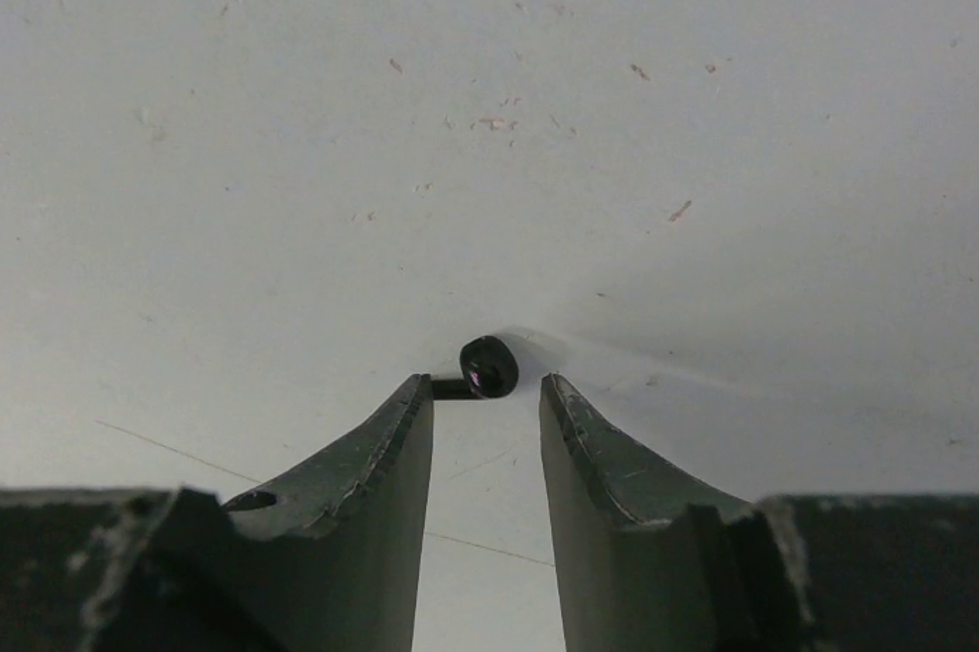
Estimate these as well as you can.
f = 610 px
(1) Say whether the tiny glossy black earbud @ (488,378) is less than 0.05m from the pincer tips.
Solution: Yes
